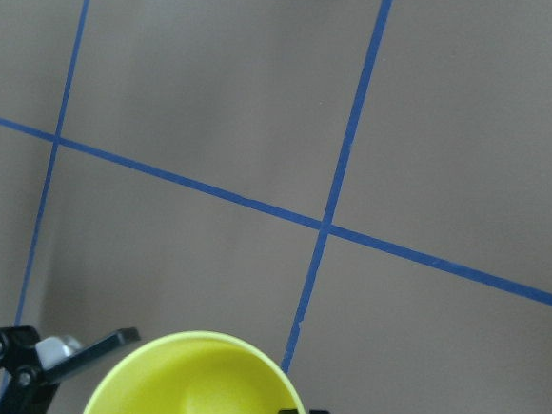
(1) Work out how far the point at (360, 405) is from the camera's viewpoint. In mm, please. Leave out the unit.
Solution: 441
(2) Find the yellow cup and give the pixel. If it isn't there, say NOT_FOUND.
Solution: (190, 384)
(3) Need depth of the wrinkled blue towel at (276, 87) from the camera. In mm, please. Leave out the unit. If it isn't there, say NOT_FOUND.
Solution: NOT_FOUND
